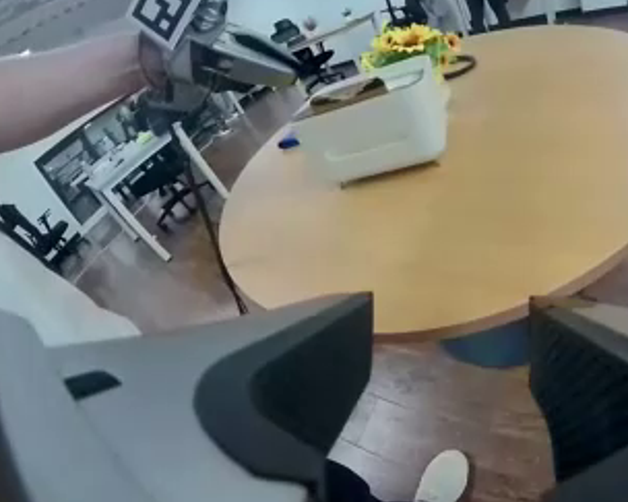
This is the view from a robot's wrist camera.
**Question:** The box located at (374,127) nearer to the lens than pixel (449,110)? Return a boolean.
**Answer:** true

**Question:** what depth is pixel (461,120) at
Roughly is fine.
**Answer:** 400 millimeters

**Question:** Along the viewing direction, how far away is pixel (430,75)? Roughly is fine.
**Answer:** 332 millimeters

